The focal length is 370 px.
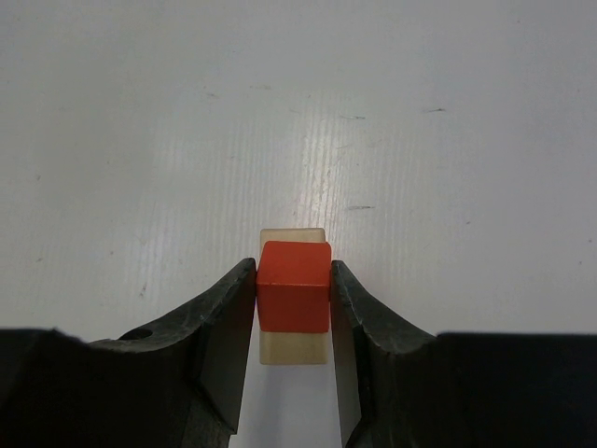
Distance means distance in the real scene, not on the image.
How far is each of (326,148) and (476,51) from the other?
0.129 meters

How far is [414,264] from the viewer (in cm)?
23.1

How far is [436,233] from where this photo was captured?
0.769 ft

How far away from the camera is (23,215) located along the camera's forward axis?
251 millimetres

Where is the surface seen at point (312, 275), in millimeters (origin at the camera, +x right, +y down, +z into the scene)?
(2, 21, 145)

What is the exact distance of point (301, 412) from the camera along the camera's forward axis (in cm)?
21.8

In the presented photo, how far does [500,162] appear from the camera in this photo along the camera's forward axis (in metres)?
0.241

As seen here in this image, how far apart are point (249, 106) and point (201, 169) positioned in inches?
2.18

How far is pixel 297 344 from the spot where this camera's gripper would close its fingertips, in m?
0.033

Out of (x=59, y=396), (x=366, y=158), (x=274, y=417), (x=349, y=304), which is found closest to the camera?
(x=59, y=396)

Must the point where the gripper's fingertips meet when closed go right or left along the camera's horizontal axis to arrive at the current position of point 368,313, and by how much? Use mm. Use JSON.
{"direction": "right", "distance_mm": 21}

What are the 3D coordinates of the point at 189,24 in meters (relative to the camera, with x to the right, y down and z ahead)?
(-0.088, -0.148, 0.272)

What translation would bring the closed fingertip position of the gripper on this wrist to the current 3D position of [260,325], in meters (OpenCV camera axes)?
(-0.013, 0.024, 0.002)

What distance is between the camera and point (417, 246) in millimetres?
233

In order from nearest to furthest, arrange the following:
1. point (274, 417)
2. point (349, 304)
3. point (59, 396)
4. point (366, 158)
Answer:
point (59, 396), point (349, 304), point (274, 417), point (366, 158)

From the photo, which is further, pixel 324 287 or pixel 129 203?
pixel 129 203

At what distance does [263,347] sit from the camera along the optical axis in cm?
15.5

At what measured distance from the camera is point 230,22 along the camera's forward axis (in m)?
0.271

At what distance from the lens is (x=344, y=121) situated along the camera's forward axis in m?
0.252

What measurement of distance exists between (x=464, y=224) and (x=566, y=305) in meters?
0.078

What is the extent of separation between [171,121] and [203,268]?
107mm

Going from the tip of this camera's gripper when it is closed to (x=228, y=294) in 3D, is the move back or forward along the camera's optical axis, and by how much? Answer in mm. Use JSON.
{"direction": "back", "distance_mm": 46}

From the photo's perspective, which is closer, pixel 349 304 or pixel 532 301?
pixel 349 304

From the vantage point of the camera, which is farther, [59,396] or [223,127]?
[223,127]

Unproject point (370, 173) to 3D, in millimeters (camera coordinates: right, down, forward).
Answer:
(43, -32, 244)

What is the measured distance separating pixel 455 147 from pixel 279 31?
0.499 ft

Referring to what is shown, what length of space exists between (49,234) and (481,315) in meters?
0.288
